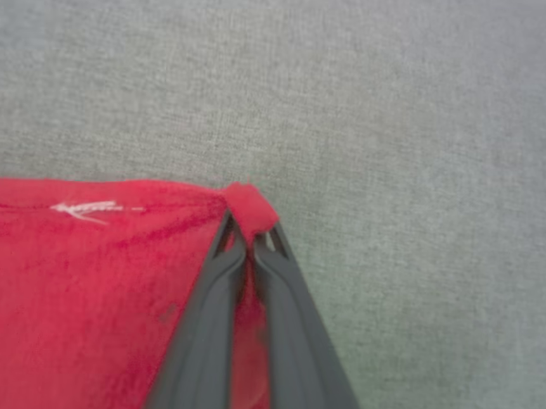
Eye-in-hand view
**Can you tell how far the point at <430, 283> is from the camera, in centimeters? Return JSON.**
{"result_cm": 13.9}

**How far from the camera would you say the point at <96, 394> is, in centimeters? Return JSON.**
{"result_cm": 9.5}

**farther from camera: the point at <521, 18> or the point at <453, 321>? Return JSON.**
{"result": "point at <521, 18>"}

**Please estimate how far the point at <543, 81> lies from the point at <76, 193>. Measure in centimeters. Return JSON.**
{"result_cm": 25.6}

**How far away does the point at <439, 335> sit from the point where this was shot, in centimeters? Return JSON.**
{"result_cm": 13.6}

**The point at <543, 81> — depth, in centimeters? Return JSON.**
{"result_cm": 18.9}

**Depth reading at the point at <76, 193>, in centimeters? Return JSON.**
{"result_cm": 10.6}

